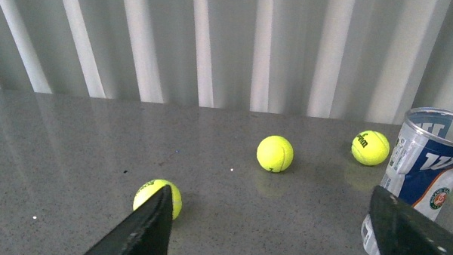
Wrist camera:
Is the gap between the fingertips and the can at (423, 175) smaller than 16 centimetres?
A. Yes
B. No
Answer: B
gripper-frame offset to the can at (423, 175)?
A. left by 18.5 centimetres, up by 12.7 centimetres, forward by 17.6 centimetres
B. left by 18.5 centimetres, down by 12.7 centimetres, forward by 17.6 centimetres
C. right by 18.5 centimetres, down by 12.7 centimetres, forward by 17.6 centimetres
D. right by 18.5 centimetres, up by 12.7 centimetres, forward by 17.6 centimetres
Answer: C
